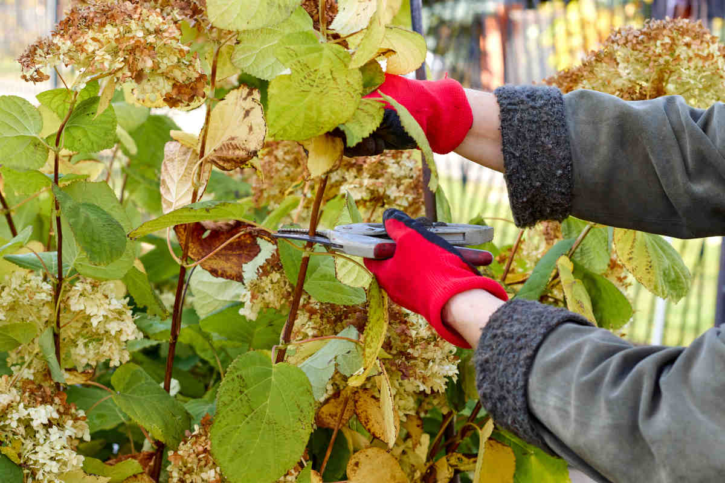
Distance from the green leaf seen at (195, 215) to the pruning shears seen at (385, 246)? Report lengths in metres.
Just about 0.191 metres.
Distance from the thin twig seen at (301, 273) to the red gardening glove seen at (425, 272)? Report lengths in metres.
Just about 0.139 metres.
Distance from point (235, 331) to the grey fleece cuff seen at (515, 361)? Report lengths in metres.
Just about 0.423 metres.
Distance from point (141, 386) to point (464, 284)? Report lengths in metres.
Just about 0.359 metres.
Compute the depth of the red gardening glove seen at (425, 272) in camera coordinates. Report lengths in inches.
Maybe 38.9 inches.
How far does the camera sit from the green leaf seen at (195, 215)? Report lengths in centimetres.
The camera is 95.0 centimetres from the green leaf seen at (195, 215).
